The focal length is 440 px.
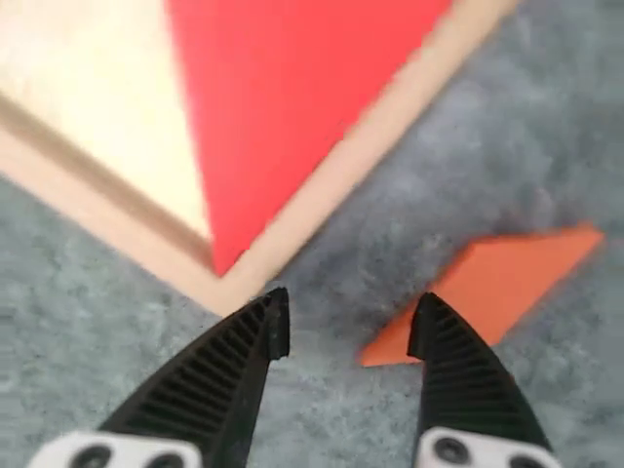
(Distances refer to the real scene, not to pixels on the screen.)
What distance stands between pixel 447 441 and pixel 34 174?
10.7cm

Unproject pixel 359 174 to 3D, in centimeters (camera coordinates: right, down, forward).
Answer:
(0.9, -1.4, 10.5)

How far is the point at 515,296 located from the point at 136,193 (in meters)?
0.10

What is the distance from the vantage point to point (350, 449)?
0.15 m

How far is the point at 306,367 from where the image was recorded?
13.4 cm

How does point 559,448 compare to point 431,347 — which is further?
point 559,448

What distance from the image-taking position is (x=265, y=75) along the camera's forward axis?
9.6 centimetres

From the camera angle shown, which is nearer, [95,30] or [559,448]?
[95,30]

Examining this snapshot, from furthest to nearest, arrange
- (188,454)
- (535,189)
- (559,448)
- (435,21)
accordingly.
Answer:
(559,448) → (535,189) → (435,21) → (188,454)

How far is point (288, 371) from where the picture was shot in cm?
13.4

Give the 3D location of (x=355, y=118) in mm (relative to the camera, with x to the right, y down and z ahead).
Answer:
(8, -26, 100)

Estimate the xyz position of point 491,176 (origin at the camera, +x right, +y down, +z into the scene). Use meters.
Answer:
(0.044, -0.015, 0.113)

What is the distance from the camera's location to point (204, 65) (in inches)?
3.79

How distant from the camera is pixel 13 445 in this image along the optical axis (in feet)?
0.47

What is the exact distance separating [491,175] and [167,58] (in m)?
0.08

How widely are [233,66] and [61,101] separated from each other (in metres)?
0.04

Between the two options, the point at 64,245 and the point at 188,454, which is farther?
the point at 64,245

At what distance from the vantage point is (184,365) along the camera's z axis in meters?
0.09

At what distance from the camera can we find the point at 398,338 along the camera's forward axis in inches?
5.03

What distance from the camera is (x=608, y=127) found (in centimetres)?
10.9

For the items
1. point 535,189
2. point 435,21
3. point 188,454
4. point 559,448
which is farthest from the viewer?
point 559,448

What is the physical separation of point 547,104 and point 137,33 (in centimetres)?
9.6
